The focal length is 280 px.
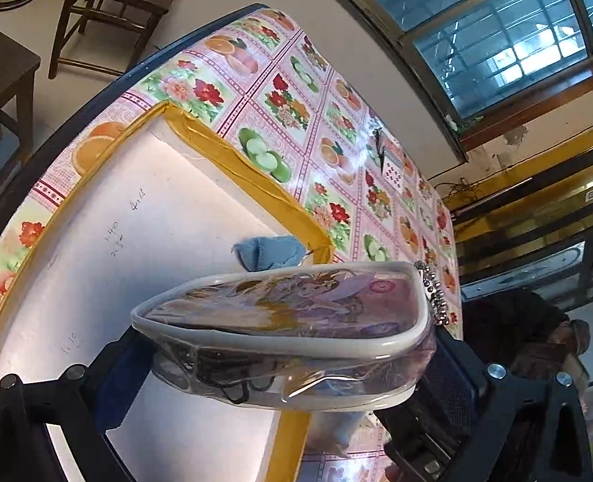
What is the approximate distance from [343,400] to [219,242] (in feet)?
0.650

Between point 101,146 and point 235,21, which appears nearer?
point 101,146

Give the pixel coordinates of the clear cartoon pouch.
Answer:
[291, 318]

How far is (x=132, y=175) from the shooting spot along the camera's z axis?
20.2 centimetres

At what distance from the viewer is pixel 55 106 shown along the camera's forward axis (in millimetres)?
723

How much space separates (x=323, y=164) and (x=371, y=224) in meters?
0.132

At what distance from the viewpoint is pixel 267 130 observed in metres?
0.353

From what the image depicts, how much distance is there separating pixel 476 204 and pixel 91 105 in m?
1.857

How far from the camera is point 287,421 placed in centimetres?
22.0

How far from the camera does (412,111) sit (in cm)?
130.7

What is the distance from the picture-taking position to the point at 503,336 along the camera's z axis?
97.1cm

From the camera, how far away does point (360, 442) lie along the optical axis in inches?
11.88

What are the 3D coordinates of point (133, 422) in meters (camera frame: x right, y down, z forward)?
(-0.112, 0.130, 0.145)

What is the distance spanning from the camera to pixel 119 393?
6.6 centimetres

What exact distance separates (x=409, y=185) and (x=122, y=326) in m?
0.724

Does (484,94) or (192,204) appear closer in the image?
(192,204)

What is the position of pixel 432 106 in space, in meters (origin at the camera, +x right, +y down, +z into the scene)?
(0.719, -0.695, 1.250)

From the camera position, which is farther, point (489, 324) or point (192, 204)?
point (489, 324)
